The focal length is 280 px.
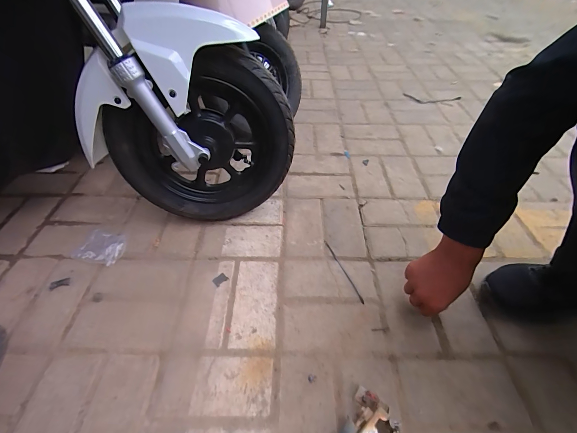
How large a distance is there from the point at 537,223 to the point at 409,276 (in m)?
0.47

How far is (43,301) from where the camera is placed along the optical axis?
553 millimetres

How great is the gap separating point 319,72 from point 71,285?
1.35 metres

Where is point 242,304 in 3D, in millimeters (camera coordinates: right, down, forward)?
(-91, 175, 552)

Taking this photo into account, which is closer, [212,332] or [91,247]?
[212,332]

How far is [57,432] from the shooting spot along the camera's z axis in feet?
1.35

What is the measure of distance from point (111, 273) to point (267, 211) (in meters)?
0.37

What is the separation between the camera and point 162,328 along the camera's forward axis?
1.667ft

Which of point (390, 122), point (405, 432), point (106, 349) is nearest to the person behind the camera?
point (405, 432)

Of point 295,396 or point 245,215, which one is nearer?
point 295,396

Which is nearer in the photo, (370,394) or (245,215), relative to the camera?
(370,394)

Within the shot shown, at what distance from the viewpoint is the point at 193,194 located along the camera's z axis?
2.100 ft

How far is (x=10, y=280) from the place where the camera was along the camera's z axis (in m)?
0.58

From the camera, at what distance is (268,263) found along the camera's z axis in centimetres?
61.7

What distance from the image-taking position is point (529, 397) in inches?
17.76

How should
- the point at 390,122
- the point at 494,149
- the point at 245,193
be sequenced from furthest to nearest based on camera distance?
1. the point at 390,122
2. the point at 245,193
3. the point at 494,149

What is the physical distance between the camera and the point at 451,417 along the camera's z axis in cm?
43.3

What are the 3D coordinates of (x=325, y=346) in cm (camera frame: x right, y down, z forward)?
(6.6, 23.4, 50.0)

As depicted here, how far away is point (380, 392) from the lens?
0.45 metres

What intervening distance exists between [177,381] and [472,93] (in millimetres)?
1424

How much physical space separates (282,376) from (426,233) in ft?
1.53

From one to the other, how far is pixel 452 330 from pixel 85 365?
65.7cm

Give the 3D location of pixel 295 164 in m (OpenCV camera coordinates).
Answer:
(0.020, -0.157, 0.844)
